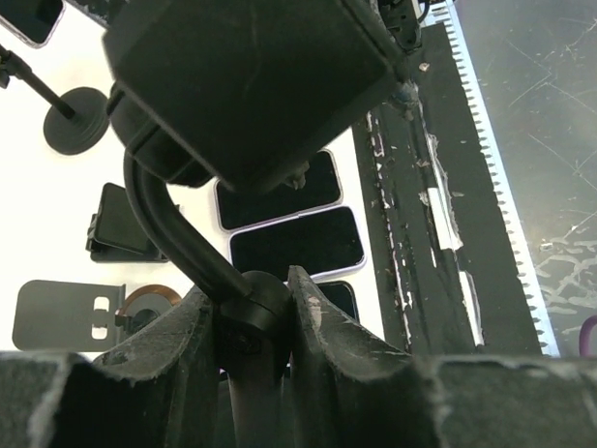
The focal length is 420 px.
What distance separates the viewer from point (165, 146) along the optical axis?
0.276ft

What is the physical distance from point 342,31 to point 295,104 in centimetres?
1.5

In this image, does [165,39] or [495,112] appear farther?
[495,112]

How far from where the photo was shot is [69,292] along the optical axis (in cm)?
39.2

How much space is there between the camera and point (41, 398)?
0.101 ft

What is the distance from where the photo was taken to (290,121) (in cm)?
7.5

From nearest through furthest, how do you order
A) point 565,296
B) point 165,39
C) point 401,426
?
1. point 401,426
2. point 165,39
3. point 565,296

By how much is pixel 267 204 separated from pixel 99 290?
207 mm

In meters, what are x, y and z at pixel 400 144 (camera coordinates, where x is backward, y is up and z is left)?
(-0.494, 0.092, -0.116)

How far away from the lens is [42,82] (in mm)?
526

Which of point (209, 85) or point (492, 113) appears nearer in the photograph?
point (209, 85)

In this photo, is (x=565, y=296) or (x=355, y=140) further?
(x=355, y=140)

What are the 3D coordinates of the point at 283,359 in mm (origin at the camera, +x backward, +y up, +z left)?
(-111, -36, 4)

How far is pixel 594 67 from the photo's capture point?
478mm

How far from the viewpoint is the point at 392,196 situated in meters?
0.476

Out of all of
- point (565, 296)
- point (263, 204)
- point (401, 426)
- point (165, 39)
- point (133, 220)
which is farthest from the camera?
point (263, 204)

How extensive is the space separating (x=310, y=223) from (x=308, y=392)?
389 millimetres

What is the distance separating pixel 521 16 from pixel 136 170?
0.569m

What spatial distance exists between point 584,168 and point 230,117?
18.80 inches

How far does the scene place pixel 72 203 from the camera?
1.842ft

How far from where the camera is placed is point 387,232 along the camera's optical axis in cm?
46.4

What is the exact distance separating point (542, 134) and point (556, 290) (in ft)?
0.549

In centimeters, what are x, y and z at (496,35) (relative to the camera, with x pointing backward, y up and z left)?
(-51.6, 22.5, -23.4)
